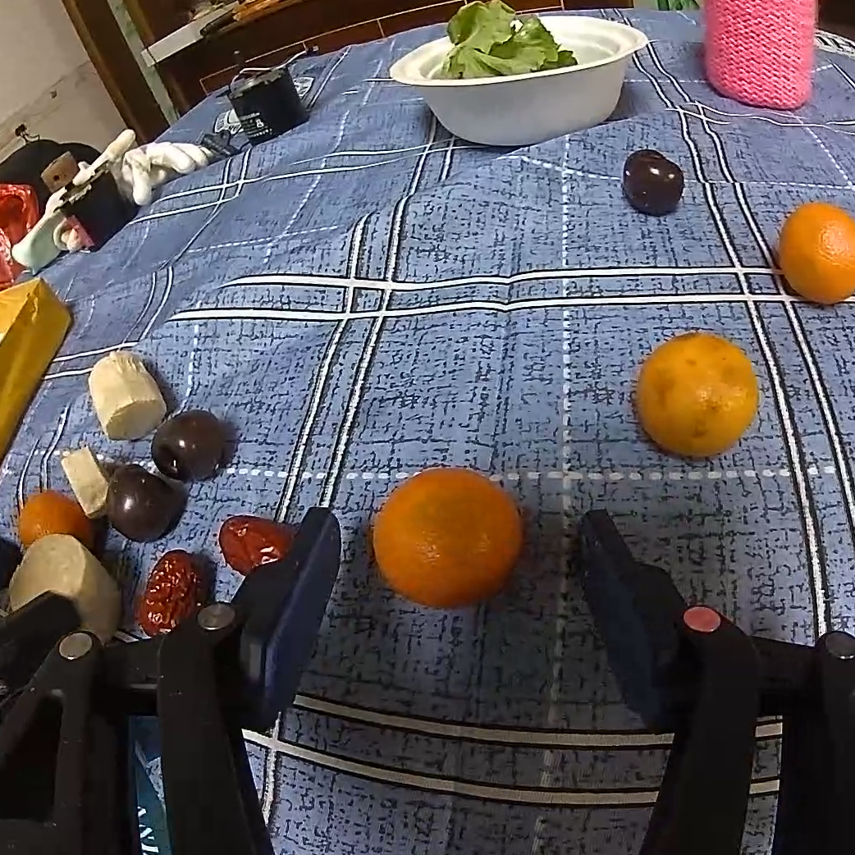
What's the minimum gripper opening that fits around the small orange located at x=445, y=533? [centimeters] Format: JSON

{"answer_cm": 3.4}

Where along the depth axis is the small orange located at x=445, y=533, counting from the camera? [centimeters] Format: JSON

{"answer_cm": 10.6}

